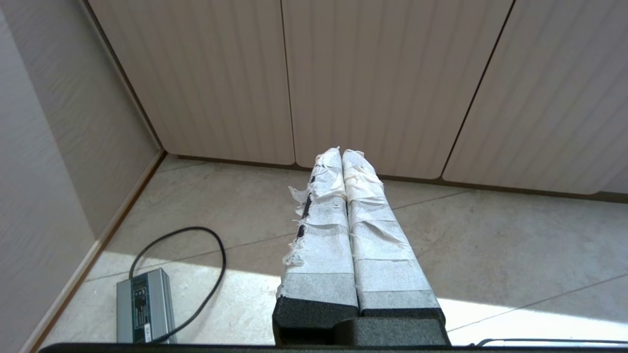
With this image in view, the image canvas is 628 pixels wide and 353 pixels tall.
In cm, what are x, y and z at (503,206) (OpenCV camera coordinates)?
(55.6, 7.5, 94.2)

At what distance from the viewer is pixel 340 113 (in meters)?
0.82

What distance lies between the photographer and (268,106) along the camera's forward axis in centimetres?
83.7

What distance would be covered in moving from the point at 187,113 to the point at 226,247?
1.272 feet

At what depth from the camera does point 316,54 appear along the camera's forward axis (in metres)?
0.71

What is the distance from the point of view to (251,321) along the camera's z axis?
745 mm

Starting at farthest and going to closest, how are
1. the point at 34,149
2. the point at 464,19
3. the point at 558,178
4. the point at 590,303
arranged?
1. the point at 558,178
2. the point at 590,303
3. the point at 34,149
4. the point at 464,19

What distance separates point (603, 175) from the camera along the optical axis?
0.85 metres

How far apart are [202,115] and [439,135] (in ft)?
2.10

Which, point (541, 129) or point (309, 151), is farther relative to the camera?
point (309, 151)

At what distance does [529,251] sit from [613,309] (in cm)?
19.5

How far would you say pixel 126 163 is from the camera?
937mm

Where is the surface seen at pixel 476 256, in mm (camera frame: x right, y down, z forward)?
(424, 197, 837)

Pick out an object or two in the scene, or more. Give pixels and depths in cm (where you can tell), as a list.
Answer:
- cabinet (383, 74): 71.9 cm
- looped black cable (223, 253)

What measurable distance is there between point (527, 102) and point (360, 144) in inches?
15.67

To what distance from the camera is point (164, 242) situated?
883 millimetres

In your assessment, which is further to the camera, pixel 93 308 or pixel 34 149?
pixel 93 308

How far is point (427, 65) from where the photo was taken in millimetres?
687
